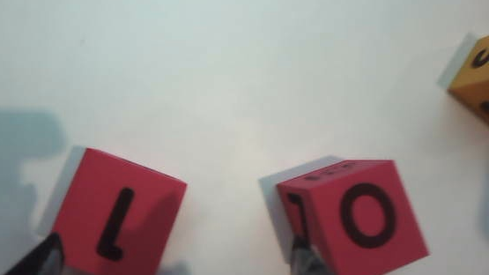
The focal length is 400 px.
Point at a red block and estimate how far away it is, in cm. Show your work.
Location: (117, 212)
Edge pixels: (63, 200), (168, 238)
Size in pixels = √((168 − 63)² + (238 − 200)²) = 112 px
Physical size ≈ 5.1 cm
Depth = focal length × physical size ÷ size in pixels = 400 × 5.1 ÷ 112 = 18.2 cm
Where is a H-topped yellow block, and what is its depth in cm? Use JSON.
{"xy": [470, 85], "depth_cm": 27.0}
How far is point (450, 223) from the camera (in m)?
0.268
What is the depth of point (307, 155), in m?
0.262
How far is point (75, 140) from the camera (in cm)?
24.1
